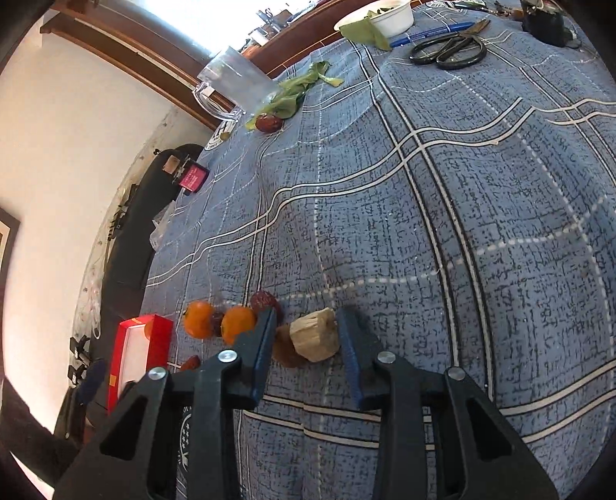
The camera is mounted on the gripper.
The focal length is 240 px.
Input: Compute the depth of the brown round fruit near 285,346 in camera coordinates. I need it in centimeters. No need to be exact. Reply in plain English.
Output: The camera sees the brown round fruit near 285,346 at a depth of 12 centimeters.
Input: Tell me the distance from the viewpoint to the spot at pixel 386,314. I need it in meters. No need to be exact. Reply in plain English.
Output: The spot at pixel 386,314 has a depth from the camera of 0.11 meters.
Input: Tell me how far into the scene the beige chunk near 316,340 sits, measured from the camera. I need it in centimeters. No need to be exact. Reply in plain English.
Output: From the viewpoint of this photo, the beige chunk near 316,340 is 11 centimeters away.
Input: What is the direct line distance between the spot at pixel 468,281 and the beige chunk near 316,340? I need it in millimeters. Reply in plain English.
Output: The actual distance between the spot at pixel 468,281 and the beige chunk near 316,340 is close to 77 millimeters.
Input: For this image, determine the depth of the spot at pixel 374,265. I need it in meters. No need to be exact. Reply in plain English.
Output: The distance from the camera to the spot at pixel 374,265 is 0.12 meters.
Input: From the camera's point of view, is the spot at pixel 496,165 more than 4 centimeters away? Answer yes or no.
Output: Yes.
